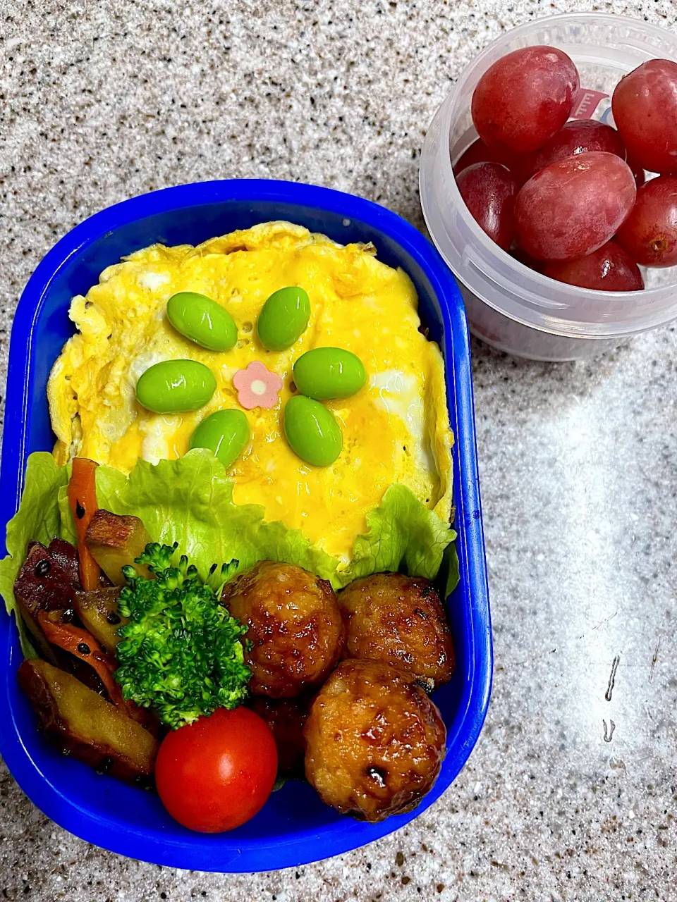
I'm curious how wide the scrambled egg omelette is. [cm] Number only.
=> 9.5
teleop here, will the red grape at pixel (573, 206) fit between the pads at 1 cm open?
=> no
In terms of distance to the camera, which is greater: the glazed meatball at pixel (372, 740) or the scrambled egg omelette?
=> scrambled egg omelette
